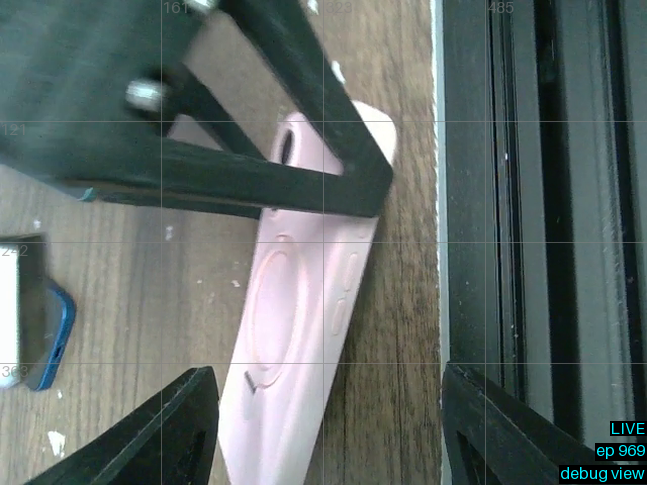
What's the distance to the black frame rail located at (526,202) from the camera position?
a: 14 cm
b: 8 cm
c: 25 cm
a
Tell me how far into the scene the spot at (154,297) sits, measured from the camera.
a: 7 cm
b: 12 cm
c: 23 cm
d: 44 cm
c
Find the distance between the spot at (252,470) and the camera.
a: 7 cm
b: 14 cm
b
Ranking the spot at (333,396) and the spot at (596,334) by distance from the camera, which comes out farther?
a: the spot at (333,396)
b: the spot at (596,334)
a
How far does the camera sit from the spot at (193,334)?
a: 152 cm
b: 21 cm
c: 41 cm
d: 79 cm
b
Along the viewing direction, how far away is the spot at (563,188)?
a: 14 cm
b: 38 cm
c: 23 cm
a
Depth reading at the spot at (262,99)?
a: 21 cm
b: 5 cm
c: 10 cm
a
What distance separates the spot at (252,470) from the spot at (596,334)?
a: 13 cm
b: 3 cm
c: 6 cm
a
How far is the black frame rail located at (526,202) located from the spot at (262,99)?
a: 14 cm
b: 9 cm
a
